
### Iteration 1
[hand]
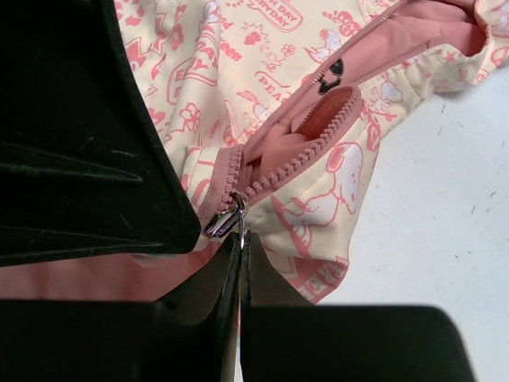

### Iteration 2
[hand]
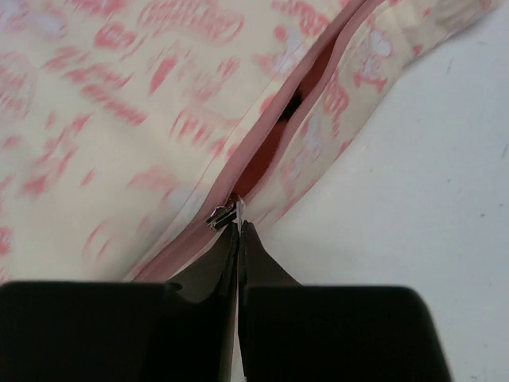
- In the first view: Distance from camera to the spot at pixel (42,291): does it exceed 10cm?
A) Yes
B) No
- A
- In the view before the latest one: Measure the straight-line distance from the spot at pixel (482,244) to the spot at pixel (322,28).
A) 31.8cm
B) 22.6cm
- A
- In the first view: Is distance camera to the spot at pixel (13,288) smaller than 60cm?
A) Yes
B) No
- A
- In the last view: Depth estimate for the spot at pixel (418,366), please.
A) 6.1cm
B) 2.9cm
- B
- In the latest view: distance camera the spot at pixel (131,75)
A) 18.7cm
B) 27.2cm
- B
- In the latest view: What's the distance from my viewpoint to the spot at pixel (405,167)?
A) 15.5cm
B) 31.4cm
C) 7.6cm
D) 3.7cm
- B
